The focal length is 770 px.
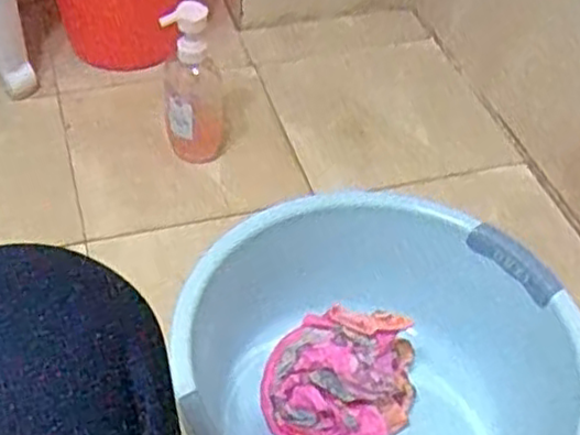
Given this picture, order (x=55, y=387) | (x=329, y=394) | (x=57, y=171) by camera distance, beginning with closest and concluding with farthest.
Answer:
(x=55, y=387)
(x=329, y=394)
(x=57, y=171)

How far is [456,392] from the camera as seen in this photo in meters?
0.766

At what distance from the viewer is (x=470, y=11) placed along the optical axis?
1268 millimetres

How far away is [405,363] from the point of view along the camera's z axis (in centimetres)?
80.3

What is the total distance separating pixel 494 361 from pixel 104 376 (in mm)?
493

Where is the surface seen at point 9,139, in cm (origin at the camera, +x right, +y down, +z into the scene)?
(-37.7, -10.5, 101.4)

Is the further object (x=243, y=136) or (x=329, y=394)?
(x=243, y=136)

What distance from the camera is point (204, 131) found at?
1016 mm

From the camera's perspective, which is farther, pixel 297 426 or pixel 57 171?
pixel 57 171

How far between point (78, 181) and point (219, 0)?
0.488 meters

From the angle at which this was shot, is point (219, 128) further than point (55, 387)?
Yes

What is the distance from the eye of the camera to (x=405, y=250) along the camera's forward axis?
797 mm

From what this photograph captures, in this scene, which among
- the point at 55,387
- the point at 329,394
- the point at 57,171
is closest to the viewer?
the point at 55,387

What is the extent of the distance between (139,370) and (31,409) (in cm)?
5.3

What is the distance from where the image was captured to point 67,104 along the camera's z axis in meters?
1.088

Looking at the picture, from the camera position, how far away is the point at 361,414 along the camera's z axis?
73.6 cm

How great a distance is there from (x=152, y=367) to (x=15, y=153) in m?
0.705

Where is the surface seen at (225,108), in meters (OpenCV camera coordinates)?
(-0.086, -0.144, 1.022)

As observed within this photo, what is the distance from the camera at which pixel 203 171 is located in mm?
1035

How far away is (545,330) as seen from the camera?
0.719 m

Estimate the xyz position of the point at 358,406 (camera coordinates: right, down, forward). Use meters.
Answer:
(0.064, 0.179, 0.733)

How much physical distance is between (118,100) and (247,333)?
0.433m

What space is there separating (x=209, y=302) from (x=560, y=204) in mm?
504
